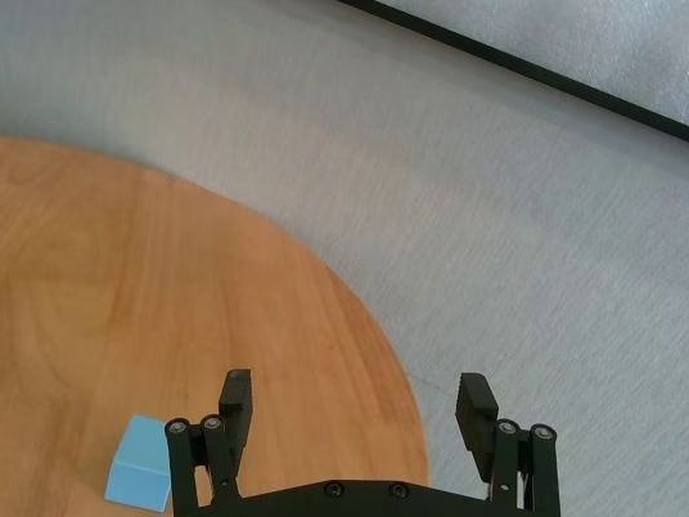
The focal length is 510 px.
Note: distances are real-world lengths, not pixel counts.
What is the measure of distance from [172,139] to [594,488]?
64.1 centimetres

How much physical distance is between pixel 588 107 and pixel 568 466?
1.356 feet

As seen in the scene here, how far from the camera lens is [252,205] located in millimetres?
576

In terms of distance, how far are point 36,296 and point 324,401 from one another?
216mm

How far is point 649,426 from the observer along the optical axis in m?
0.57

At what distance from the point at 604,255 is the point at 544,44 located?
0.21 m

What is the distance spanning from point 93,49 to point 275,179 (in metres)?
0.25

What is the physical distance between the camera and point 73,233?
42.0cm

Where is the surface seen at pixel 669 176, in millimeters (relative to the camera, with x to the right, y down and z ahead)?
(294, -74, 469)

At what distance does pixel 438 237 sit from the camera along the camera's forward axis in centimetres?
54.1

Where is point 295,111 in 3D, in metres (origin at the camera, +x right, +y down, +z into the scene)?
(-0.052, -0.153, 0.523)

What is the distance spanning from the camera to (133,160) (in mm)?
588

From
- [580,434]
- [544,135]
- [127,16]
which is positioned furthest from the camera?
[580,434]

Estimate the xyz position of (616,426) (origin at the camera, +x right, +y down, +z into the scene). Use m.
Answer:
(0.302, 0.187, 0.579)

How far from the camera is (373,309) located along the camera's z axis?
0.59m

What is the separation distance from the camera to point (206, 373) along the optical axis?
0.34 meters

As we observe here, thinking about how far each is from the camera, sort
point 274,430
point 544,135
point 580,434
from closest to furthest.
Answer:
point 274,430 → point 544,135 → point 580,434

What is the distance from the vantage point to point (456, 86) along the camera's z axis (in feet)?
1.57

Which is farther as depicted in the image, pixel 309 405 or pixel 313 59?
pixel 313 59

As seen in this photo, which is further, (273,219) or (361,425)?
(273,219)

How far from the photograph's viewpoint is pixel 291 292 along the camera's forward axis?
463 millimetres

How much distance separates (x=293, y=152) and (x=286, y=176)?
0.03 m

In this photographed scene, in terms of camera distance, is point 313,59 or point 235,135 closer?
point 313,59
